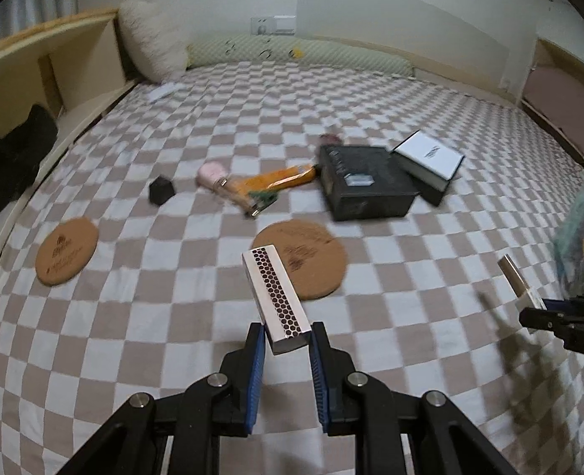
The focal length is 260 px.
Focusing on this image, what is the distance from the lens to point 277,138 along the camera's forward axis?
0.40 meters

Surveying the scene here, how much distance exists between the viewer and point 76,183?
28.9cm

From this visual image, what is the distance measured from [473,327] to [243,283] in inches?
9.32

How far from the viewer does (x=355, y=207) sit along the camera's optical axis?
0.28 meters

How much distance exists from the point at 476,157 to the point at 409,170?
0.927 feet

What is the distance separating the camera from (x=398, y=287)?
239 mm

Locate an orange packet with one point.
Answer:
(283, 179)

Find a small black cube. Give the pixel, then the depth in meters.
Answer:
(162,189), 0.274 meters

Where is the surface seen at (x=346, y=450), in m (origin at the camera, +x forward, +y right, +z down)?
(0.133, 0.040, 0.149)

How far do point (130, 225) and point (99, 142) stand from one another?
27.2 cm

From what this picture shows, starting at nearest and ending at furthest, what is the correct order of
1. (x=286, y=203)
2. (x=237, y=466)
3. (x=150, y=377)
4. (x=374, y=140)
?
(x=237, y=466), (x=150, y=377), (x=286, y=203), (x=374, y=140)

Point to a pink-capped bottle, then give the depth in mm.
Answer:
(214, 175), 303 mm

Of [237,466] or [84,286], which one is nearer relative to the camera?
[237,466]

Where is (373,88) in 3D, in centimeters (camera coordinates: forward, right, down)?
(66.5, 24.8, -45.9)

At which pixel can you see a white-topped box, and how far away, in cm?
[430, 160], 31.8 cm

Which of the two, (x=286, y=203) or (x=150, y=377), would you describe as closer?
(x=150, y=377)

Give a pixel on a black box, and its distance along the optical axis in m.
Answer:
(365, 183), 0.280 m

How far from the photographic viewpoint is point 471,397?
0.16 meters

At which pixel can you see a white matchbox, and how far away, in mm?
(277,296), 125 mm

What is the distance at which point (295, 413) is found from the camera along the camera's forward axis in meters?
0.15

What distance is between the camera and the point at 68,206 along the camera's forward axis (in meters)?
0.26

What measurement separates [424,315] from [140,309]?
10.36 inches

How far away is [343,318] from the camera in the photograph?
214 mm
